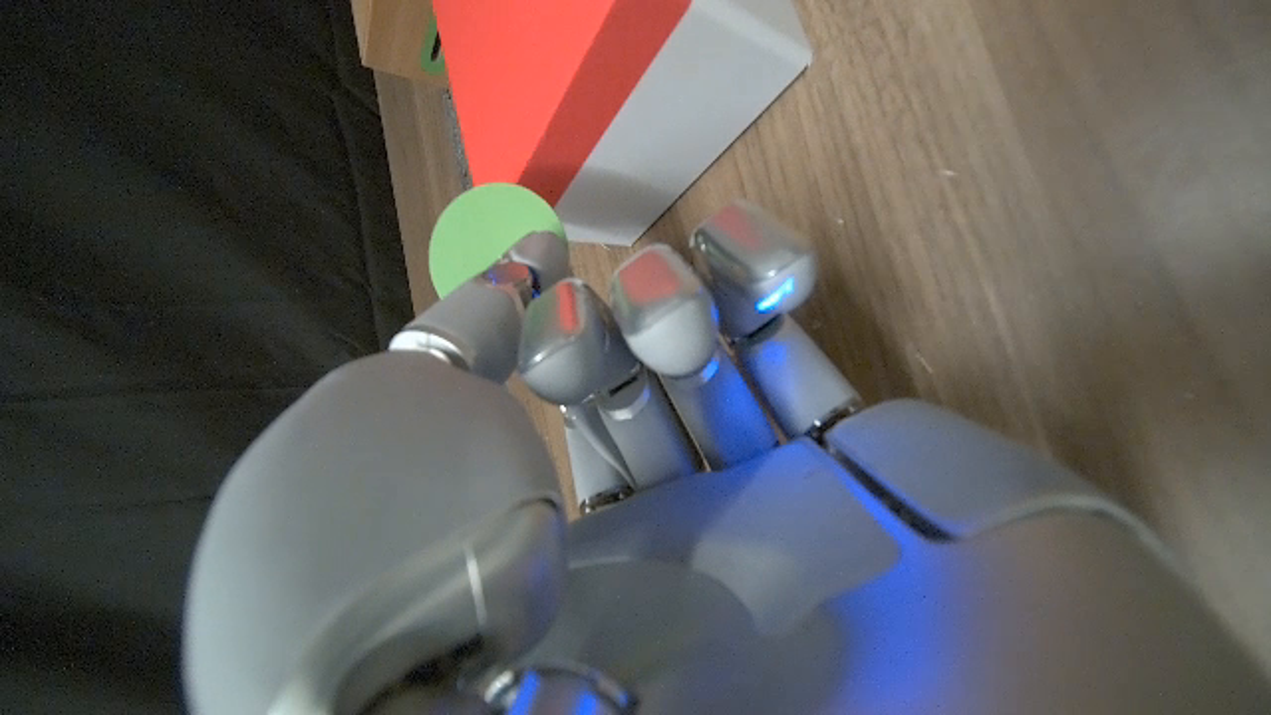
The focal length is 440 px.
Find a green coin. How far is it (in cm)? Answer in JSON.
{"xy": [497, 211], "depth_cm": 12.6}
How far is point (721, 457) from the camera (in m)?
0.095
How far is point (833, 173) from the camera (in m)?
0.150
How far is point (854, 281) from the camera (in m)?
0.148
